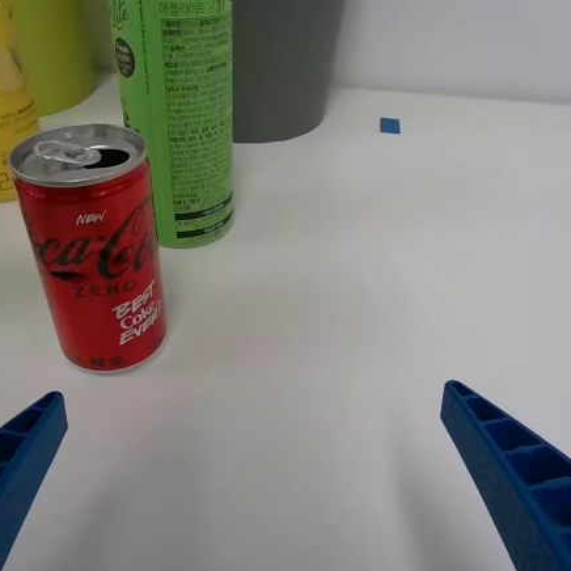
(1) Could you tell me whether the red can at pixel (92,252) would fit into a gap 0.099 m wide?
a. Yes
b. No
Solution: a
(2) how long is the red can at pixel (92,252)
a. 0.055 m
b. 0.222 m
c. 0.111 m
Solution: c
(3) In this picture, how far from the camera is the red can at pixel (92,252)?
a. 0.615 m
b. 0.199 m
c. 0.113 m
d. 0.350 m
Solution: b
